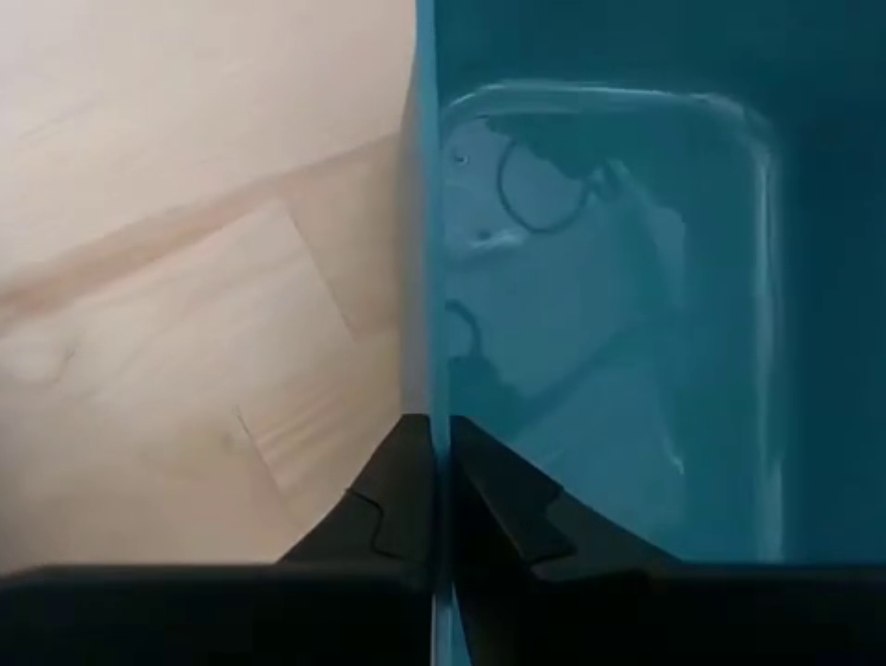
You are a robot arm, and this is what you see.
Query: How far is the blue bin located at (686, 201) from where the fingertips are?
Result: ~4.8 inches
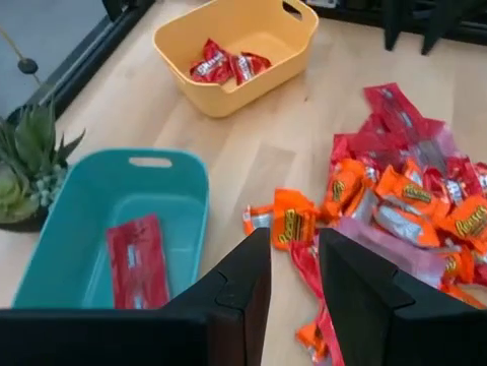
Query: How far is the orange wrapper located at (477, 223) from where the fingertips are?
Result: ~12.3 inches
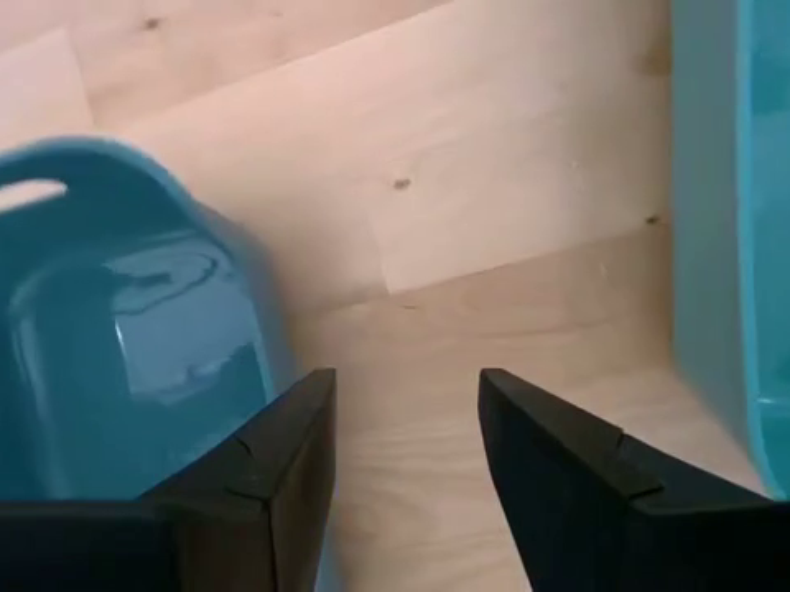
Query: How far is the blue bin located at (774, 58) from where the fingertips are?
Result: ~6.3 inches
